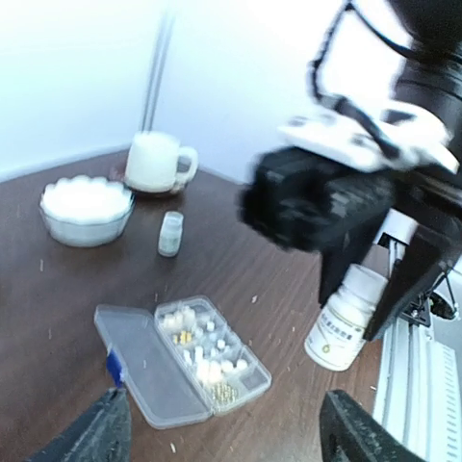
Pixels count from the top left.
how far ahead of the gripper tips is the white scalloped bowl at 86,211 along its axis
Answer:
Around 32.1 centimetres forward.
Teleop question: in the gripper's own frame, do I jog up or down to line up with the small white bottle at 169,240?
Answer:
The gripper should go down.
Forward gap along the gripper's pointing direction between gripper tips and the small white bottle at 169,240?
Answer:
33.3 centimetres forward.
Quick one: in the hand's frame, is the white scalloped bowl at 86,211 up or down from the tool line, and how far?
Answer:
Shift 4.4 centimetres down.
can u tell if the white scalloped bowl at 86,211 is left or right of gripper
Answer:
That's left.
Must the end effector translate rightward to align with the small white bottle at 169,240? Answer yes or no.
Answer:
no
